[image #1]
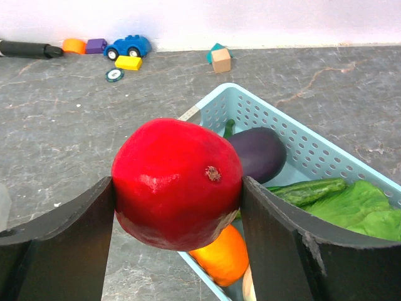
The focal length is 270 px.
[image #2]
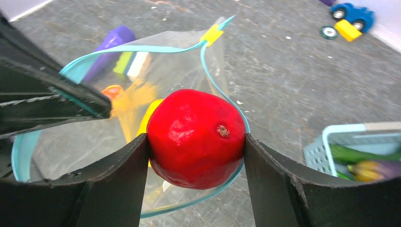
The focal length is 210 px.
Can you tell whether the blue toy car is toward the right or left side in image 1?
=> left
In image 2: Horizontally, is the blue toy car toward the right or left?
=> right
